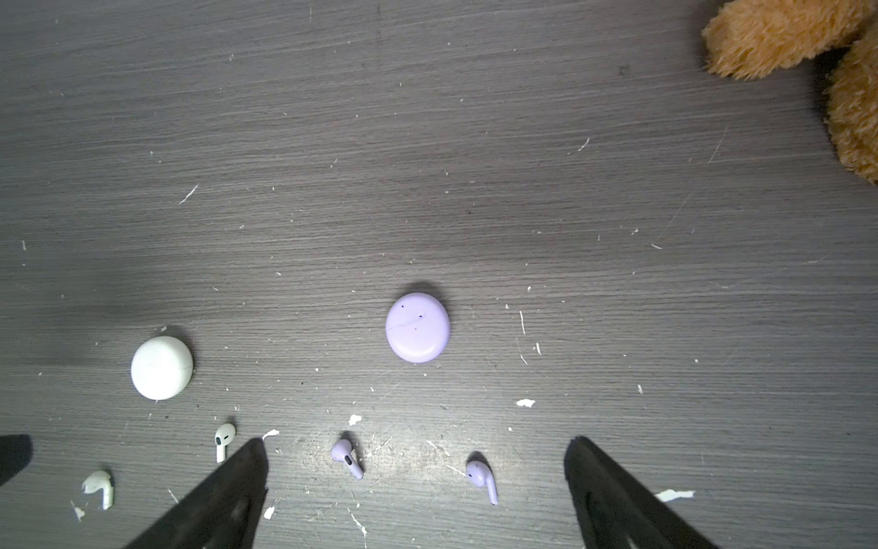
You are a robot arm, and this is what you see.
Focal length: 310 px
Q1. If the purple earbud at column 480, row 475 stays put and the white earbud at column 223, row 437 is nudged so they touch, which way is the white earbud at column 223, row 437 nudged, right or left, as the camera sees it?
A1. Right.

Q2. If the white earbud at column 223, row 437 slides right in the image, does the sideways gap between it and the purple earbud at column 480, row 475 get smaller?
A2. Yes.

